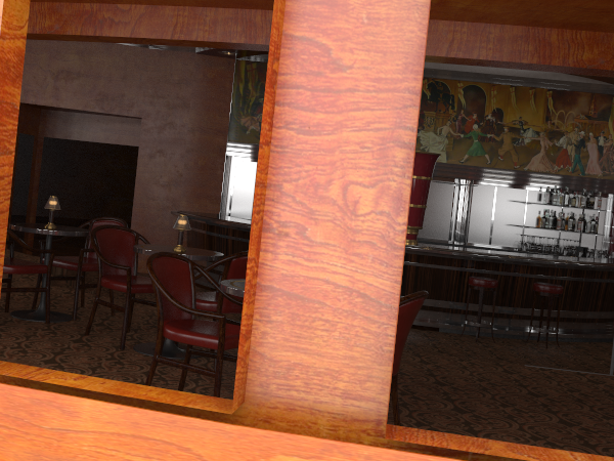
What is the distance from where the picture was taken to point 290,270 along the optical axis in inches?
106

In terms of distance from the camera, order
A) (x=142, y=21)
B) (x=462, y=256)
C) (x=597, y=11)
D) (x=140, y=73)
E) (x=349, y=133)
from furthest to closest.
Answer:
1. (x=140, y=73)
2. (x=462, y=256)
3. (x=142, y=21)
4. (x=597, y=11)
5. (x=349, y=133)

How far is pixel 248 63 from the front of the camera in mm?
14455

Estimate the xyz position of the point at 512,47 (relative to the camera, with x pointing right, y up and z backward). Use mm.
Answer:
(1113, 997, -5009)

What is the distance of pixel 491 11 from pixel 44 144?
73.6 feet

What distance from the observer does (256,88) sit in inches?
570

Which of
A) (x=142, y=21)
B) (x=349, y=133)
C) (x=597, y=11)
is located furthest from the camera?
(x=142, y=21)

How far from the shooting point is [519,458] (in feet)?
8.18

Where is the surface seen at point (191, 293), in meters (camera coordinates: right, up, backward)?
(-0.66, -0.36, -5.16)

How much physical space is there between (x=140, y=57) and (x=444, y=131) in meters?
4.96

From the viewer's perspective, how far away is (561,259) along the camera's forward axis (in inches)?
468

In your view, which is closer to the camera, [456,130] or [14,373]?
[14,373]

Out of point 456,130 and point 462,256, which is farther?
point 456,130

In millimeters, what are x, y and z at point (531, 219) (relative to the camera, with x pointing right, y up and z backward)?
(3565, 183, -14858)

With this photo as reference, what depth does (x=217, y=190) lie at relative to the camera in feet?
47.5

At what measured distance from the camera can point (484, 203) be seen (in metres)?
14.8

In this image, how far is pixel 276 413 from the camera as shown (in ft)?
8.90

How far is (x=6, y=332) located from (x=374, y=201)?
448cm

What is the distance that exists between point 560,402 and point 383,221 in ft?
13.5

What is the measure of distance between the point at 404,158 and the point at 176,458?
1.06m

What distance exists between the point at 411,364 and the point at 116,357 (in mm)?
2303

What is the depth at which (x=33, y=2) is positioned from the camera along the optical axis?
5.58m

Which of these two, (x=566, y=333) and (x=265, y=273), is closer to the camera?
(x=265, y=273)
